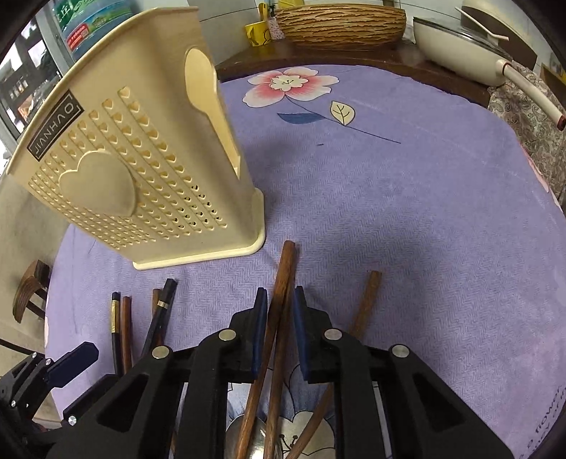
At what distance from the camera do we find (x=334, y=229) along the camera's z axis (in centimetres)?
15.5

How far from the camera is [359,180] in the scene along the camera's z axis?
0.17m

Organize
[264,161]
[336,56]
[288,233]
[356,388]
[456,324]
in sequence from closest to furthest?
1. [356,388]
2. [456,324]
3. [288,233]
4. [264,161]
5. [336,56]

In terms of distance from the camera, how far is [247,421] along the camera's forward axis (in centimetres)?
8.8

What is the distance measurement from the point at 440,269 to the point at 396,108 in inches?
8.28

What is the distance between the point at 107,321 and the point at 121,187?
0.15 m

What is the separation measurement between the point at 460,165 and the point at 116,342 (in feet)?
1.18

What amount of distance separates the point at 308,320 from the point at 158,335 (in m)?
0.12

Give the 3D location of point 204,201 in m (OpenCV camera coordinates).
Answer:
(-0.041, -0.015, 0.109)

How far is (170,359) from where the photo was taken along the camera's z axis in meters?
0.06

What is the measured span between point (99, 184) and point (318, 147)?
7.36 inches

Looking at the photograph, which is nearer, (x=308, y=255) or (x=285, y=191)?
(x=308, y=255)

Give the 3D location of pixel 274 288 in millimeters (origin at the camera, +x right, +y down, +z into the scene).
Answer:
(-6, 37, 135)

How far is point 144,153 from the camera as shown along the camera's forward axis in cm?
7.4

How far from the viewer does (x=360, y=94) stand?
25.1cm

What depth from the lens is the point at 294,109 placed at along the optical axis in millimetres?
254

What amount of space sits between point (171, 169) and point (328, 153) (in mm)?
151

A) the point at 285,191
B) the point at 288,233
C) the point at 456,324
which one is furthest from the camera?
the point at 285,191

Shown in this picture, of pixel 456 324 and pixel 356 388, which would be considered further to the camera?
pixel 456 324

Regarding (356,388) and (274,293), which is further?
(274,293)

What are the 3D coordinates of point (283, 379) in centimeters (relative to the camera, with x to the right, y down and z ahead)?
(0.0, 8.7, 10.7)

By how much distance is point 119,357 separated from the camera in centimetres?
12.7

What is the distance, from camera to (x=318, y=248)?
0.491ft
